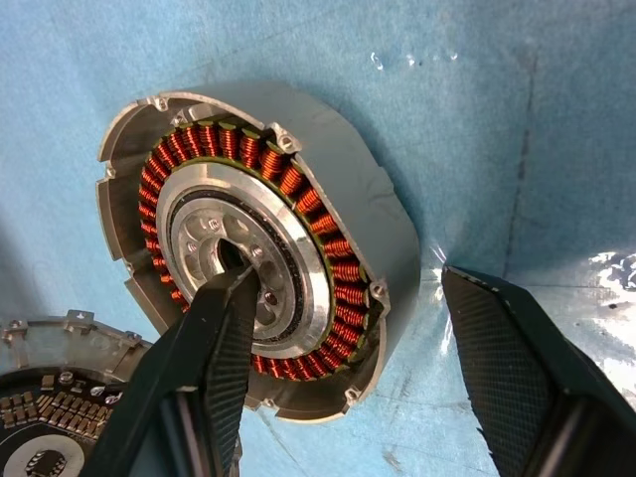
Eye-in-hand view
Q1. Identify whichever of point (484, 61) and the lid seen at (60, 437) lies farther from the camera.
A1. lid seen at (60, 437)

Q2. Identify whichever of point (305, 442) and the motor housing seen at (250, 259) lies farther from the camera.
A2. point (305, 442)

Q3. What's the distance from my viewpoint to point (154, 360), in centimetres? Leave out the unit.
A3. 6.5

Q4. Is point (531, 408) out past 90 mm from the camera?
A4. no

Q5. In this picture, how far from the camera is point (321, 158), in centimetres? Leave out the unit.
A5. 8.5

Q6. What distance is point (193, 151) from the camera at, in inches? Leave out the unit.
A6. 4.0

